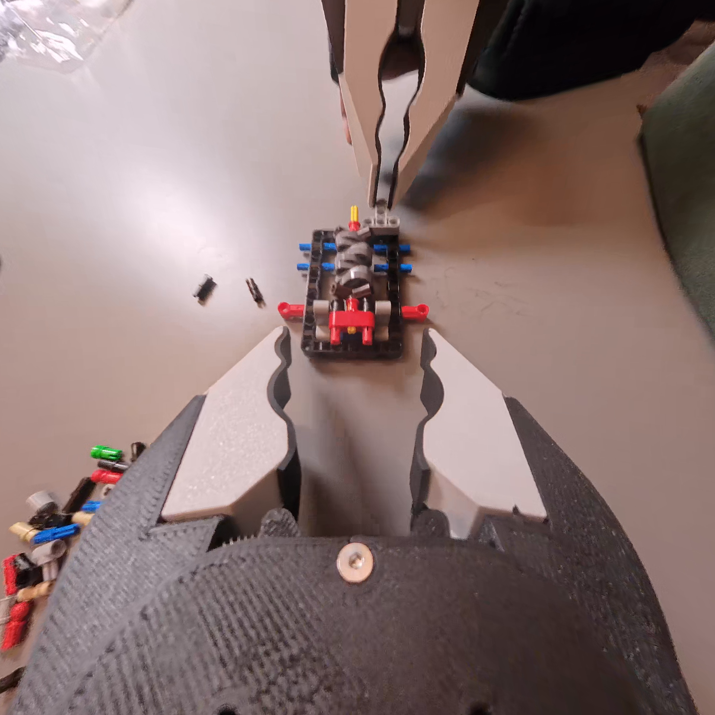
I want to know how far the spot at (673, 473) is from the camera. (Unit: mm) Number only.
149
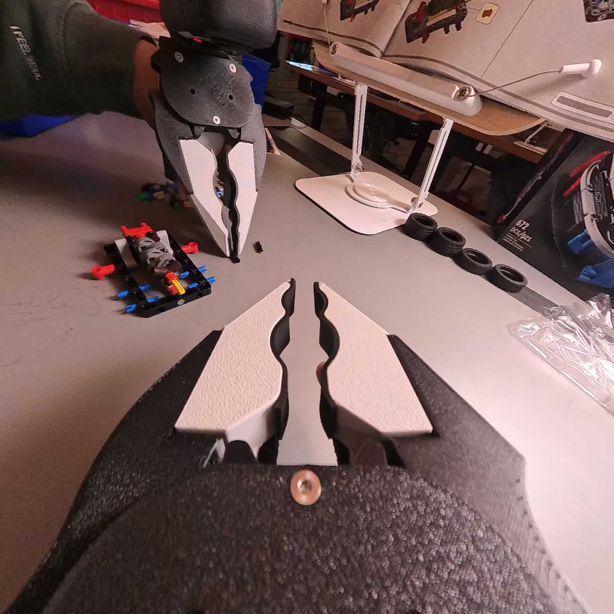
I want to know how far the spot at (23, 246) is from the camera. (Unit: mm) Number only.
222
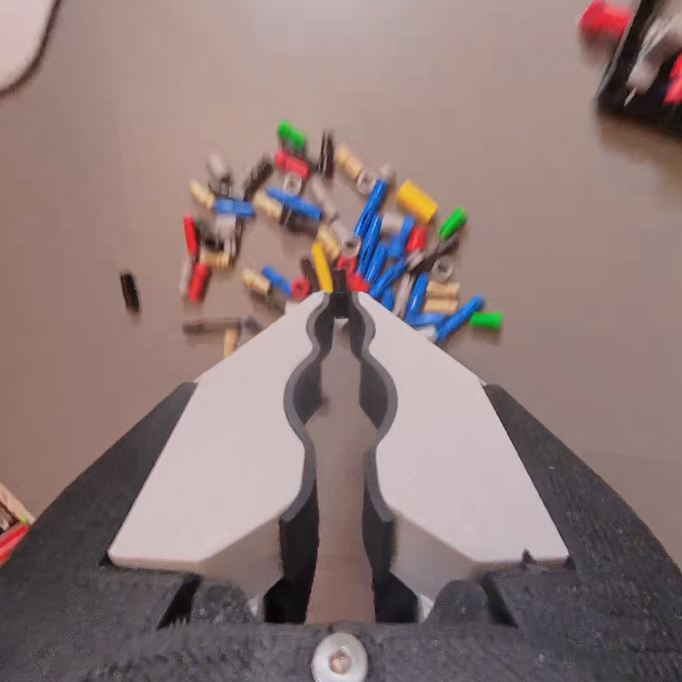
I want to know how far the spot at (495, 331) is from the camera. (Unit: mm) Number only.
193
